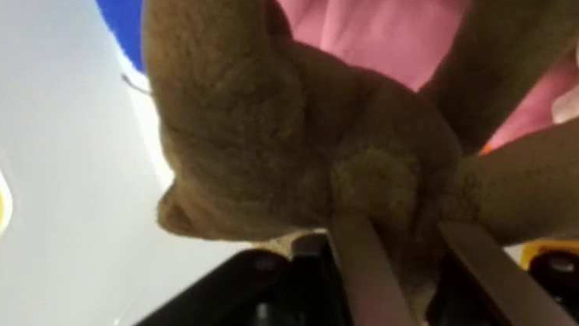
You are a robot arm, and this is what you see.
the spot at (x=377, y=192) range from camera - 124 millimetres
the spot at (x=62, y=313) range from camera - 284 millimetres
the brown plush toy at pixel (x=315, y=136) range from camera - 124 millimetres
the spot at (x=82, y=231) range from camera - 289 millimetres
the spot at (x=97, y=216) range from camera - 297 millimetres
the spot at (x=349, y=16) range from camera - 214 millimetres
